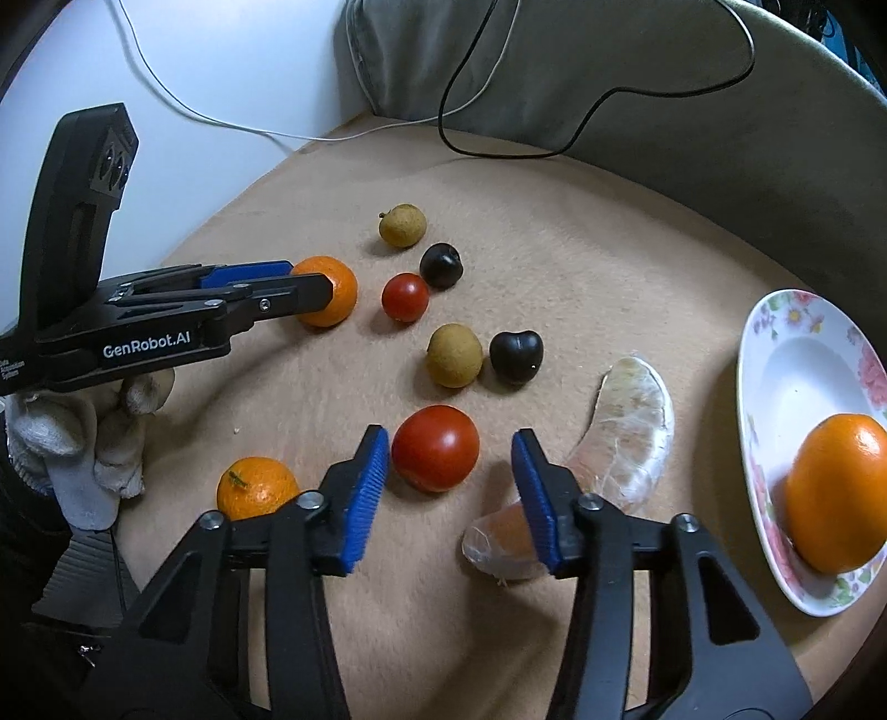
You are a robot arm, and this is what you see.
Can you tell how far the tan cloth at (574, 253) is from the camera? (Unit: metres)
It's about 0.188 metres away.
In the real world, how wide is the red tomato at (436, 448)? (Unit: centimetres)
Roughly 3.0 centimetres.
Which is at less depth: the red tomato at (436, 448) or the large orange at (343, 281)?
The red tomato is closer to the camera.
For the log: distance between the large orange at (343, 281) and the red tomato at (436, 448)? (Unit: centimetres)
~10.7 centimetres
